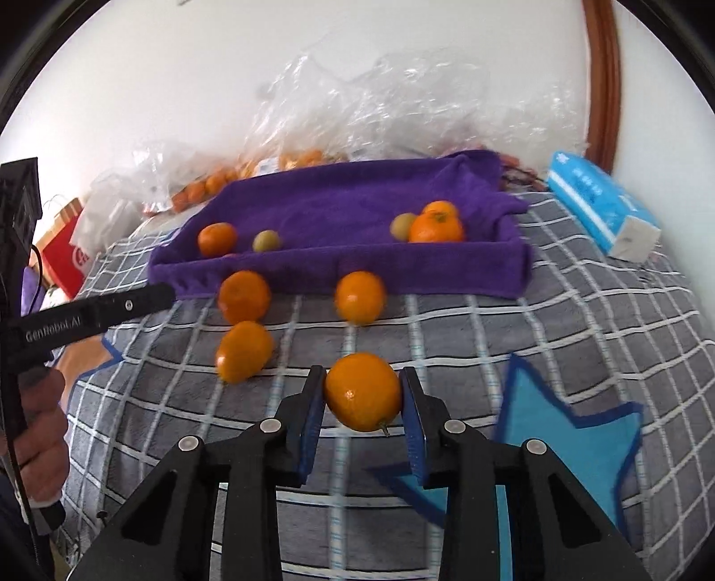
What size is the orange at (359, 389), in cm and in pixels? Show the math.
Real span ≈ 3.1 cm
Edge pixels: (331, 368), (395, 416)
Span in the image = √((395 - 331)² + (416 - 368)²) = 80 px
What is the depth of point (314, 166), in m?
0.331
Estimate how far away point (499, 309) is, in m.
0.175
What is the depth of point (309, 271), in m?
0.193
